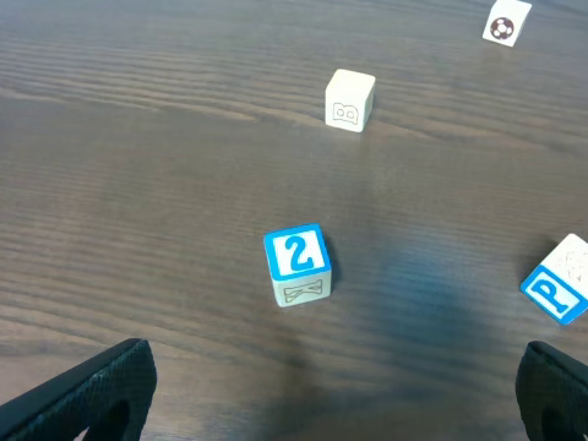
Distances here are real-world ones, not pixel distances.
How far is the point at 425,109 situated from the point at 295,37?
15.1 cm

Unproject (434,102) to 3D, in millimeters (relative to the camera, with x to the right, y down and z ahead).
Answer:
(115, -97, 315)

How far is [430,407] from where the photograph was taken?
0.604 feet

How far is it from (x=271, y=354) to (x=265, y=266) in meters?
0.052

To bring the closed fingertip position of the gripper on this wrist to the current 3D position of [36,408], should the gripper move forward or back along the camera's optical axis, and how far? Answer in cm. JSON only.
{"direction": "back", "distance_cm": 2.9}

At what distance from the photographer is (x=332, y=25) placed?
39.0 centimetres

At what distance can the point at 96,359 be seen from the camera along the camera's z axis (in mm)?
84

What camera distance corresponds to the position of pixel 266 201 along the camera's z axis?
26.4cm

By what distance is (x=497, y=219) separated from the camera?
24.5 centimetres

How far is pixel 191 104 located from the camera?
12.83 inches

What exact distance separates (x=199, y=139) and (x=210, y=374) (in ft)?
0.564

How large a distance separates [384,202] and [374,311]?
0.077m

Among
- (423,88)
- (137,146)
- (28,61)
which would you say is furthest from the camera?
(28,61)

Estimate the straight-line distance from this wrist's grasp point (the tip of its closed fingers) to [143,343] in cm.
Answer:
4.4

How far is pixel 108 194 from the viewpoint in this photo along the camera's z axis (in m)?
0.275

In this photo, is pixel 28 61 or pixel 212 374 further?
pixel 28 61

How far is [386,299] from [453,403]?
0.201ft

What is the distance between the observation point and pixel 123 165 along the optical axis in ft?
0.950

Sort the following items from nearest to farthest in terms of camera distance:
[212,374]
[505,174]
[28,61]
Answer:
[212,374] → [505,174] → [28,61]

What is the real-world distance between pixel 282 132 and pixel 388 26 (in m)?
0.184

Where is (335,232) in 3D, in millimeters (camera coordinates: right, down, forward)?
(26, 7, 247)

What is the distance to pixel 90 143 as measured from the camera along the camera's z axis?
305 mm

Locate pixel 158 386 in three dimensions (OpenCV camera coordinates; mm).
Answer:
(-65, 81, 200)

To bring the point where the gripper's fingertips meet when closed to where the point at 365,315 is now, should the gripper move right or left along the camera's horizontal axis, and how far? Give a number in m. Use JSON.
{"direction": "right", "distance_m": 0.031}

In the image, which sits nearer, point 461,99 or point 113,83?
point 461,99

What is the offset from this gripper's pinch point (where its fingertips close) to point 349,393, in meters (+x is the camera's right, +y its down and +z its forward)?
(0.019, 0.050, 0.096)

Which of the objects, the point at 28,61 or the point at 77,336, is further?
the point at 28,61
